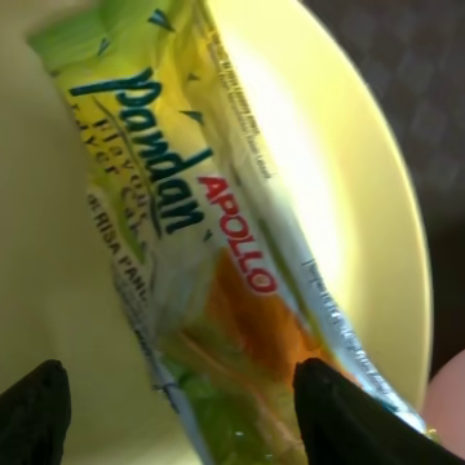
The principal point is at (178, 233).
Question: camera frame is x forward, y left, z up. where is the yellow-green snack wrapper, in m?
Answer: [0.099, -0.013, -0.019]

